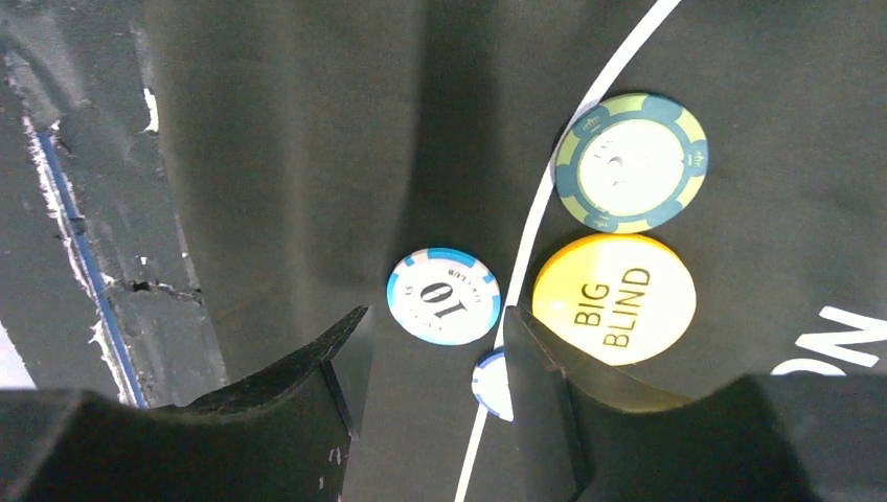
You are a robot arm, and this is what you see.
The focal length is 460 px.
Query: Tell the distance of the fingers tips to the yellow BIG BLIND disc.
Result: about 0.057 m
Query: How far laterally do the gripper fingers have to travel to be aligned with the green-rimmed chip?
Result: right by 0.054 m
